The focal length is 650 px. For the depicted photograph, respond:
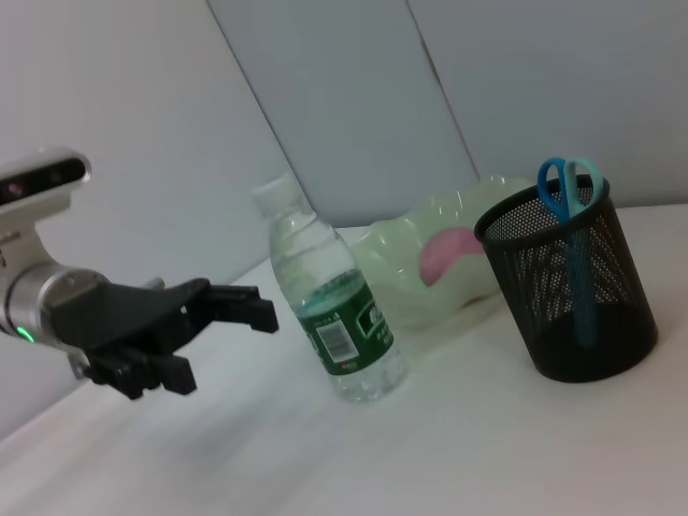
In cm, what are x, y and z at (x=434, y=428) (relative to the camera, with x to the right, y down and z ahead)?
(5.5, 11.1, 42.8)

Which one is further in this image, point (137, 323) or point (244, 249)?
point (244, 249)

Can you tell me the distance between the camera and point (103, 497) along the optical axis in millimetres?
553

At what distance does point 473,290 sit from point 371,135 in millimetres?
363

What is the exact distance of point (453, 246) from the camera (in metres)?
0.553

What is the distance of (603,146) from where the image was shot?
0.595 m

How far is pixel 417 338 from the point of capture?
0.553 metres

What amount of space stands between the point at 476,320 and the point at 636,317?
156 millimetres

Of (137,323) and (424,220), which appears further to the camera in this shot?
(424,220)

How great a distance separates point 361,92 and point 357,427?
1.546 ft

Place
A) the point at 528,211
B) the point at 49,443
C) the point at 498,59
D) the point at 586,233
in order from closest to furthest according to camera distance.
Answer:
1. the point at 586,233
2. the point at 528,211
3. the point at 498,59
4. the point at 49,443

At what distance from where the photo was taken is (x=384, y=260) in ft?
2.233

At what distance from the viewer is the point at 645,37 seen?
51.4cm

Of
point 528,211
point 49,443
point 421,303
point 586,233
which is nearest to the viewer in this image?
point 586,233

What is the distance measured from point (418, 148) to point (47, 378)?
0.569 metres

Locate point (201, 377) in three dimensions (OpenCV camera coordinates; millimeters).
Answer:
(-160, 126, 697)

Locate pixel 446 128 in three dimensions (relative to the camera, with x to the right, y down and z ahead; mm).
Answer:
(107, -148, 733)

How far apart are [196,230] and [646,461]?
75.8 cm

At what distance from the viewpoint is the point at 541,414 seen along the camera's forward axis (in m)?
0.394

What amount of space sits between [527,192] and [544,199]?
14mm

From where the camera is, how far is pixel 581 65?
0.568m

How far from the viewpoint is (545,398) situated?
0.405m

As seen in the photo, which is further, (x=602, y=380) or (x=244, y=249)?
(x=244, y=249)
